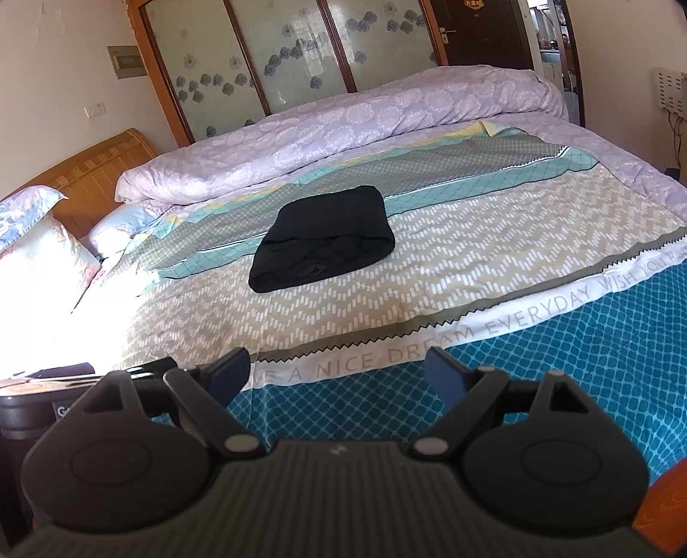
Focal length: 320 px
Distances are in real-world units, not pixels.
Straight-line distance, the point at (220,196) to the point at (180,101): 155.2 centimetres.
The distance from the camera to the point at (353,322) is 36.0 centimetres.
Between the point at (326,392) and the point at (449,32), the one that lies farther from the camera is the point at (449,32).
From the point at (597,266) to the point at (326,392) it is 34.3 centimetres.
